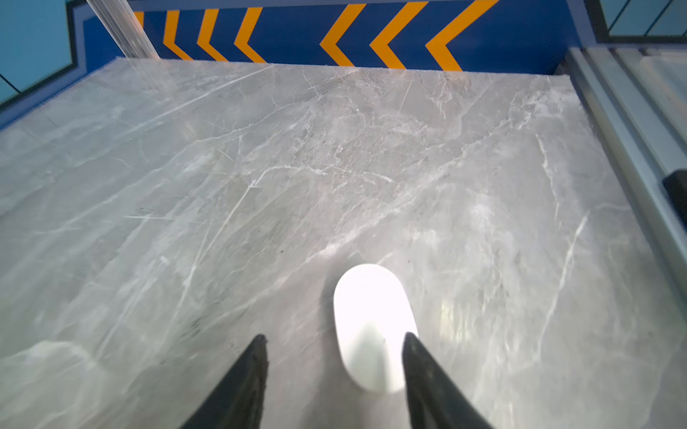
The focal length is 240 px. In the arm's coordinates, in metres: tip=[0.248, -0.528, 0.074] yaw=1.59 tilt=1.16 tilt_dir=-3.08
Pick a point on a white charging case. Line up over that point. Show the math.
White charging case: at (371, 315)
Going straight down, the gripper lands at: (341, 371)
Gap right in the picture ≈ 0.018 m
Gap up in the picture ≈ 0.019 m
Picture right, in the arm's axes = (cos(yaw), sin(yaw)) = (cos(1.59), sin(1.59)) = (-0.019, 1.000)
Picture up, in the arm's axes = (-sin(yaw), cos(yaw)) = (-1.000, -0.019)
Move = gap right × picture right + gap up × picture up = 0.018 × (-0.019, 1.000) + 0.019 × (-1.000, -0.019) = (-0.019, 0.018) m
Target = tip + move = (0.248, -0.528) + (-0.019, 0.018) = (0.229, -0.510) m
Length of the move = √((-0.019)² + 0.018²) = 0.026 m
Lined up already (within 0.02 m)? 0.026 ≥ 0.02, so no
